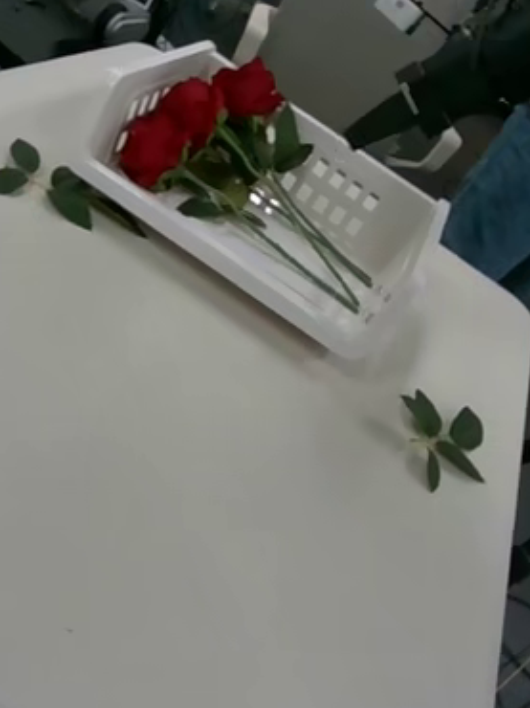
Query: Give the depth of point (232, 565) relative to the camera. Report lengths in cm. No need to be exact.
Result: 53 centimetres
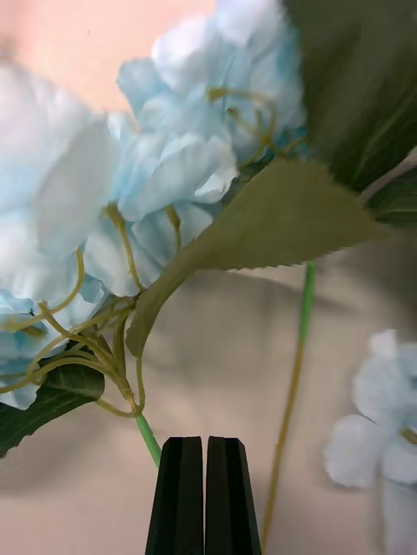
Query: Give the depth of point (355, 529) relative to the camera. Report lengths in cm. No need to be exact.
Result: 15 centimetres
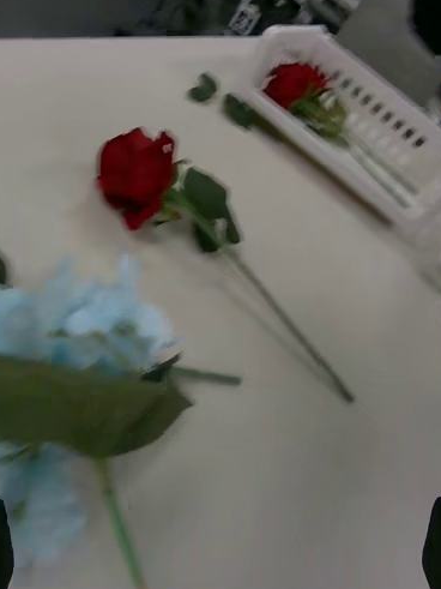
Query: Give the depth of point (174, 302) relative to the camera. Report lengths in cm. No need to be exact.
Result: 39 centimetres
